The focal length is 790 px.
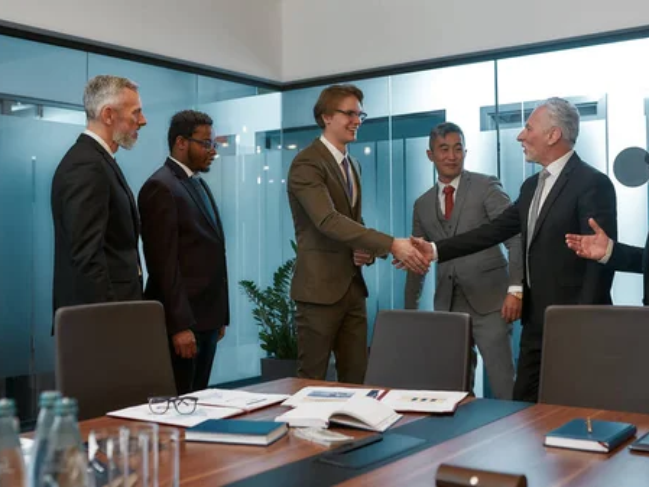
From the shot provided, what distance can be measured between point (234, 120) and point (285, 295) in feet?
4.62

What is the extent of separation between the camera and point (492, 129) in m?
5.32

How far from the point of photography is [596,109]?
193 inches

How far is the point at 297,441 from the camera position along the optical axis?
1.96 metres

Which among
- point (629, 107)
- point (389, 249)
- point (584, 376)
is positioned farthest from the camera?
point (629, 107)

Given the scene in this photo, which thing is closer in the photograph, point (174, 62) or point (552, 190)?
point (552, 190)

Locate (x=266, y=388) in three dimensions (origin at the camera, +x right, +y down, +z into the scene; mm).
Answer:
(-200, 500, 2727)

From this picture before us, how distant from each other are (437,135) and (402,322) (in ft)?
6.38

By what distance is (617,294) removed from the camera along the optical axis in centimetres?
484

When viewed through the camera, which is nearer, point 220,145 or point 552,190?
point 552,190

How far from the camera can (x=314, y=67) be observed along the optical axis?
6.17m

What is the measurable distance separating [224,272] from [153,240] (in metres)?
0.48

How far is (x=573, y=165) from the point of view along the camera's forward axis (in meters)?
3.62

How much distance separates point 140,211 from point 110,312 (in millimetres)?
1361

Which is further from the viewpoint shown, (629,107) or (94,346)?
(629,107)

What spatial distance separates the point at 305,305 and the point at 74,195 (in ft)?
4.16

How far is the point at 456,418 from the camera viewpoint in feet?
7.20

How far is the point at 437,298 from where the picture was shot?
183 inches

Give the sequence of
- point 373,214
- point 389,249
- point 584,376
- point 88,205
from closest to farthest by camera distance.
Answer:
point 584,376 < point 88,205 < point 389,249 < point 373,214

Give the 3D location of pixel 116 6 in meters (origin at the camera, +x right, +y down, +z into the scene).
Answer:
(-1.33, -1.52, 5.08)

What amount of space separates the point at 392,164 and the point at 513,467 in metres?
4.28

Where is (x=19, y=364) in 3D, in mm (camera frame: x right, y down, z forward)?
(-1773, 706, 4620)

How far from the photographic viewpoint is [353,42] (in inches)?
234
